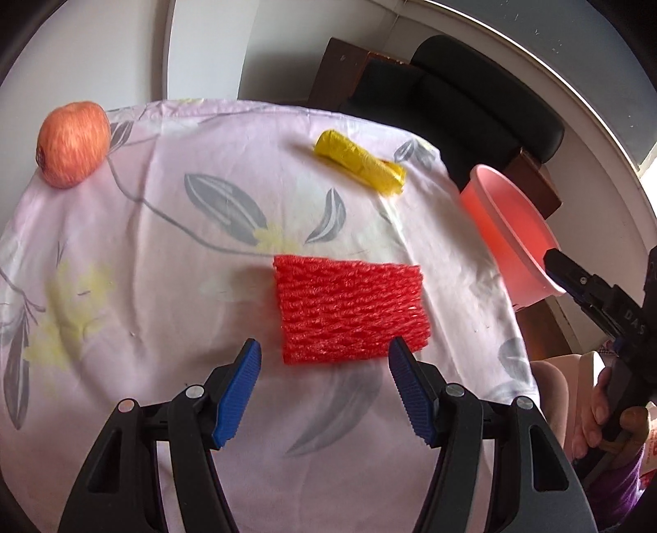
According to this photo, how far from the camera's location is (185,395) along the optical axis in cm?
6.9

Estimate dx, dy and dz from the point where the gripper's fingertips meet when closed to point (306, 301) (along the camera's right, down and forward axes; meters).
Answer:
(-0.010, -0.023, 0.001)

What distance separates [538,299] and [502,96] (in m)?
1.07

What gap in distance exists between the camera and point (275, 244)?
0.551 ft

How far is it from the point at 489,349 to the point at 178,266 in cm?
24.2

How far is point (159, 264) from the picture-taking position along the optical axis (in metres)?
0.13

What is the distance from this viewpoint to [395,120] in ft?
2.32

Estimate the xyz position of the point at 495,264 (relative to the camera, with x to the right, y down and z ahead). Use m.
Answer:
(0.176, -0.014, 0.221)

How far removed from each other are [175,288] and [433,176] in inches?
11.64

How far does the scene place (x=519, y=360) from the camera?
0.576 ft

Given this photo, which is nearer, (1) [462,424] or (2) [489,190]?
(1) [462,424]

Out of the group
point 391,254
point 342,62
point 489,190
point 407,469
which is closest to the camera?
point 407,469

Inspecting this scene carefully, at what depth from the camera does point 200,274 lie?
0.455ft

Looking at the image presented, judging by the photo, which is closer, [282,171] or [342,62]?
[282,171]

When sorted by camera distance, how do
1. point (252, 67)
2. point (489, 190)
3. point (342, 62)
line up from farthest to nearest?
point (252, 67) → point (342, 62) → point (489, 190)

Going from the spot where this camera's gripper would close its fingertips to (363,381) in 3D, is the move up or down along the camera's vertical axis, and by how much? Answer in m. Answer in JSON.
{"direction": "down", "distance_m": 0.025}

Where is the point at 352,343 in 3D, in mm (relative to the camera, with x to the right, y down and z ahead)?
(14, 33, 126)

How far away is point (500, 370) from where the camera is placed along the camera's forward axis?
168mm

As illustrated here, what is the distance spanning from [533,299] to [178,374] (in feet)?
1.21

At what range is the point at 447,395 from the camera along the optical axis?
7.1 centimetres

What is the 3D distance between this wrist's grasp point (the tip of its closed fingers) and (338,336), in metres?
0.01

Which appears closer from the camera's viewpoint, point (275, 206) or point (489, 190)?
point (275, 206)

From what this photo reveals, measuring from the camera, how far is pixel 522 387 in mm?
161

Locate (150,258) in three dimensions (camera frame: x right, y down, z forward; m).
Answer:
(-0.110, -0.012, 0.130)

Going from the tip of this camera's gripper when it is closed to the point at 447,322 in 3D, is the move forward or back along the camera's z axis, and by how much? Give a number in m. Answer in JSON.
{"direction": "forward", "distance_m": 0.049}

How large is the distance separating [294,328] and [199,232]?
0.308 ft
